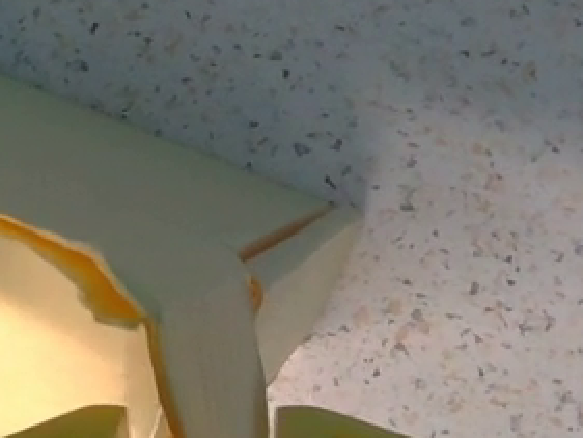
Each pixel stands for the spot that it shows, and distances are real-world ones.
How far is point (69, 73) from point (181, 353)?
15.8 cm

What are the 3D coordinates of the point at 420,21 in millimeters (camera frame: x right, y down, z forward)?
(34, -52, 216)

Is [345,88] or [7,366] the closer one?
[7,366]

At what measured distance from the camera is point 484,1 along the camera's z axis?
0.213 metres

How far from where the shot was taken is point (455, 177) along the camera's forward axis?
8.50 inches

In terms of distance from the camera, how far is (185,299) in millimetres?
99

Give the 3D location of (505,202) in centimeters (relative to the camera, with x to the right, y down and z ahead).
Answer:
(5.3, -0.5, 21.4)

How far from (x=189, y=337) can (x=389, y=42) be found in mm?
138

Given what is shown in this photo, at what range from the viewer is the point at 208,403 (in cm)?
10.6

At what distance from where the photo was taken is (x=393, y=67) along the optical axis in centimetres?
21.8

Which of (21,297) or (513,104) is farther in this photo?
(513,104)

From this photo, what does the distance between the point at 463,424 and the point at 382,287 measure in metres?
0.039

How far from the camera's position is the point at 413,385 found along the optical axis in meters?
0.219

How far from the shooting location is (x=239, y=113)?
22.6 cm

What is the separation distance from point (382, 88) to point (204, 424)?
0.133 metres

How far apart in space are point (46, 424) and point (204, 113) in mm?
152

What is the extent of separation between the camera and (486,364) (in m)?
0.216

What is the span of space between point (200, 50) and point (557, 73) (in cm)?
9.4

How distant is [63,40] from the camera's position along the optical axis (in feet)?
0.770

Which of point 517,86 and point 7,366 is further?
point 517,86

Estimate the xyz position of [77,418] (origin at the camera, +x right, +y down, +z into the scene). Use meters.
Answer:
(-0.023, 0.021, 0.086)
